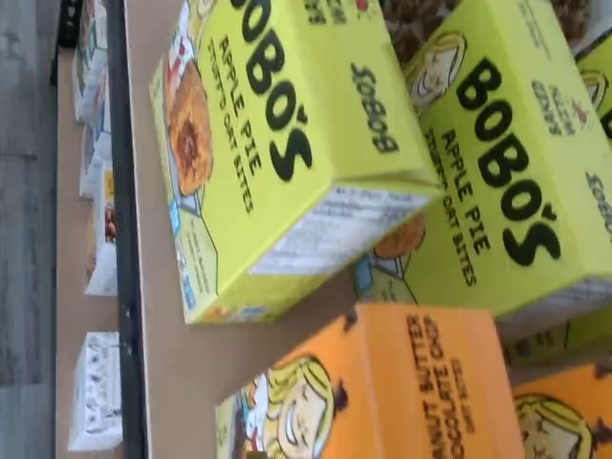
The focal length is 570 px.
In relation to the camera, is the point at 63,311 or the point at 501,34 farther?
the point at 63,311

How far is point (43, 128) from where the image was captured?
3.634ft

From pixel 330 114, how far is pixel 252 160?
46 mm

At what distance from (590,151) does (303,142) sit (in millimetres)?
132

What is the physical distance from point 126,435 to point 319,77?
8.47 inches

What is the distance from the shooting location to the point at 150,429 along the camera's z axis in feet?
0.86

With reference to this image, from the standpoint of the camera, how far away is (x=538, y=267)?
231mm

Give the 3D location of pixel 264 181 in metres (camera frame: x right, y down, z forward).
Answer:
(-0.019, -0.022, 0.215)

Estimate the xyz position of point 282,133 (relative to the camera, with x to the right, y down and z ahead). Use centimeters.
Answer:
(-1.1, -3.8, 20.4)

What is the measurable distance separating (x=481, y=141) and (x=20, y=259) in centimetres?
91.7

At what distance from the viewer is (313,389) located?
0.582 feet

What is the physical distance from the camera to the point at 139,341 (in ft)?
0.95

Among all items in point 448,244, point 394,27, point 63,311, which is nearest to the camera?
point 448,244

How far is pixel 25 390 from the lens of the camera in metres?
0.89

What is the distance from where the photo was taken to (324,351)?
0.17 meters

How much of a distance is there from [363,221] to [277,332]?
11.9 cm

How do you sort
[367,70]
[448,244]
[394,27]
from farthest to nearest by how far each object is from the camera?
[394,27]
[448,244]
[367,70]

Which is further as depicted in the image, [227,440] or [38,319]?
[38,319]

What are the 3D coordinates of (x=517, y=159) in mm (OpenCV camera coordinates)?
(86, -34, 244)

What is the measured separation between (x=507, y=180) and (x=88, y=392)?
0.59 metres

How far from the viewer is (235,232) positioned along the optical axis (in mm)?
235

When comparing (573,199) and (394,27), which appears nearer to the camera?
(573,199)

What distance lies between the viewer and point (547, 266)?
22.8 centimetres
